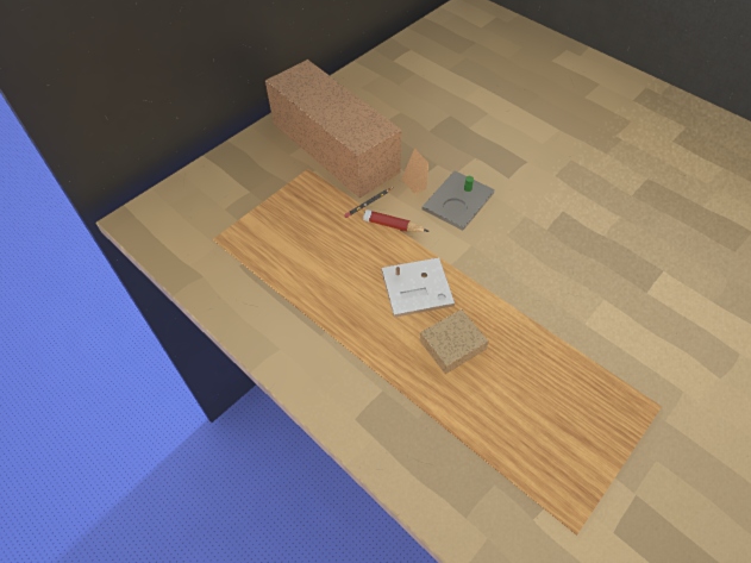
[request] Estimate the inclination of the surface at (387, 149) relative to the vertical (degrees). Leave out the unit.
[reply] 0
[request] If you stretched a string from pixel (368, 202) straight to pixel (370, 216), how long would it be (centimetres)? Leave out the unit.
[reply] 4.1
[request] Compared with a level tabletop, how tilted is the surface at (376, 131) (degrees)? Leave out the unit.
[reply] 0
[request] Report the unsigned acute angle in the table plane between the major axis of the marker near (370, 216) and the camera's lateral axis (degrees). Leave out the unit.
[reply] 19
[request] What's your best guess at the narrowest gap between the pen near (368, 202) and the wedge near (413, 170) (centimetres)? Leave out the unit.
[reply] 2.5
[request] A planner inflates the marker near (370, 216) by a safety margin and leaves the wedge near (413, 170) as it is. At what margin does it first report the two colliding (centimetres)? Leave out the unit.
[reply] 7.3
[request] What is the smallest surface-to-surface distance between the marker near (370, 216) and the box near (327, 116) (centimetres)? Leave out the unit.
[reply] 4.2
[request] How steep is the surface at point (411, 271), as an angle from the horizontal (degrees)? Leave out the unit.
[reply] 0
